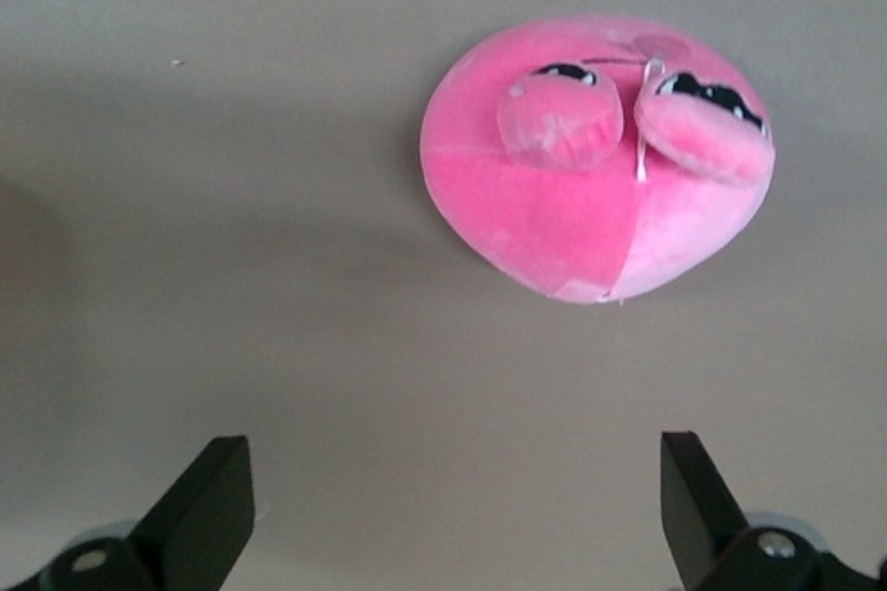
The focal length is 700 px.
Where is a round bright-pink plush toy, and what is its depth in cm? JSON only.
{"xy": [597, 149], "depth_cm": 26.4}
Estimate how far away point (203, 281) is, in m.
0.470
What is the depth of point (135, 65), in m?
0.450
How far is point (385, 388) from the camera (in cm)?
47.7
